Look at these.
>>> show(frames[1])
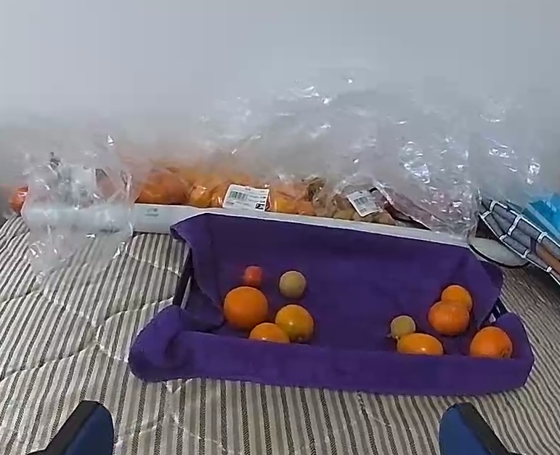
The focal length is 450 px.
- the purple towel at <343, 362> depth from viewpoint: 13.3in
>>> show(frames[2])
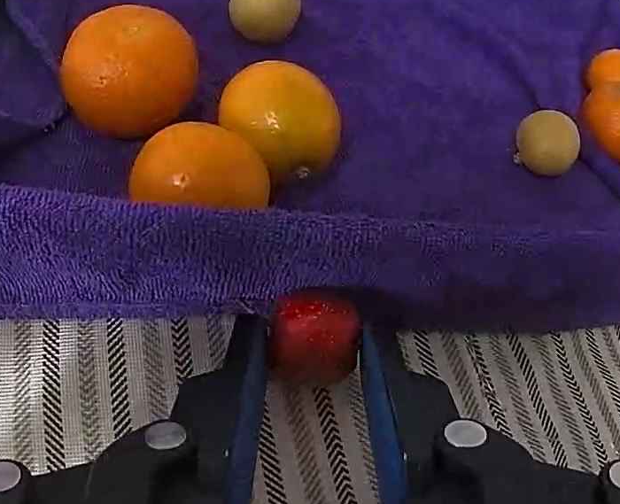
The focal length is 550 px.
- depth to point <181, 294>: 4.6in
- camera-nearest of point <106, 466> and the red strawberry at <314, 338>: Point <106, 466>
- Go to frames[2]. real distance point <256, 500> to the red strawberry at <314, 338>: 1.6in
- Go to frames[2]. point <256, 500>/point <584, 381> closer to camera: Point <256, 500>
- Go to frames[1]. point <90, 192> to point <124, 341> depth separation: 4.1in
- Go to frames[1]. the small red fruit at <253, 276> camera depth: 17.4in
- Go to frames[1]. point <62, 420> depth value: 11.1in
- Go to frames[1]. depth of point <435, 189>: 23.1in
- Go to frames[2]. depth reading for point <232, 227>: 4.2in
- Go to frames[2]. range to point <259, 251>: 4.4in
